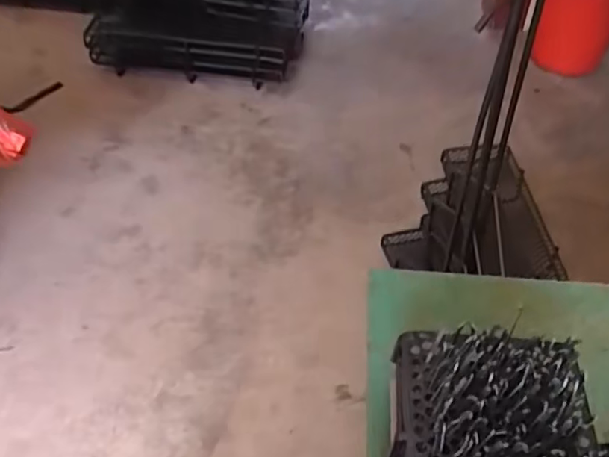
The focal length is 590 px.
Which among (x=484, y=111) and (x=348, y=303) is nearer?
(x=484, y=111)

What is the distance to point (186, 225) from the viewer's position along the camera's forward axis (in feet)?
5.151

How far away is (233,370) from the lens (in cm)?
123.4

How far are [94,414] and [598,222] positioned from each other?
1492mm

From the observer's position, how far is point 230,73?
2038mm

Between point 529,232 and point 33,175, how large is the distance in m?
1.321

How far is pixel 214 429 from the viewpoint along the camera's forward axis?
44.76 inches

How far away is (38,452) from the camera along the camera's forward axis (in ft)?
3.877

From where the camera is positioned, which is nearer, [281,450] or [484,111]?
[484,111]

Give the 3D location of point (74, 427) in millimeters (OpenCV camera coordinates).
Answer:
(-450, 395, 1195)

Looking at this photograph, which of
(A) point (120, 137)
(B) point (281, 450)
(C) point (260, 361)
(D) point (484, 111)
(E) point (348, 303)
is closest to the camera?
(D) point (484, 111)

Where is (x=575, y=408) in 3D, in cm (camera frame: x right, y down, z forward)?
(18.6, 12.4, 37.7)

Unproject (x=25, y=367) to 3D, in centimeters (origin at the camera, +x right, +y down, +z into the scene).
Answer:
(-57.1, 29.1, 127.4)

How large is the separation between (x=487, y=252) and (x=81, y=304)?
914mm

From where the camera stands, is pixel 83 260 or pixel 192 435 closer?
pixel 192 435

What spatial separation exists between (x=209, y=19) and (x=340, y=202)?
3.044 feet

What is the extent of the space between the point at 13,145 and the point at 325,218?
74.0 cm

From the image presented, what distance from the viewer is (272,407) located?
3.773 ft

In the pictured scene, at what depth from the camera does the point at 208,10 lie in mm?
2150

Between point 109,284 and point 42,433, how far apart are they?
360 millimetres

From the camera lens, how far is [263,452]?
112.4 centimetres

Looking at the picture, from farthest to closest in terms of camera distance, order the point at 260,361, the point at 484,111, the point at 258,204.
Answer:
1. the point at 258,204
2. the point at 260,361
3. the point at 484,111

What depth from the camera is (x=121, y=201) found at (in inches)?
65.12
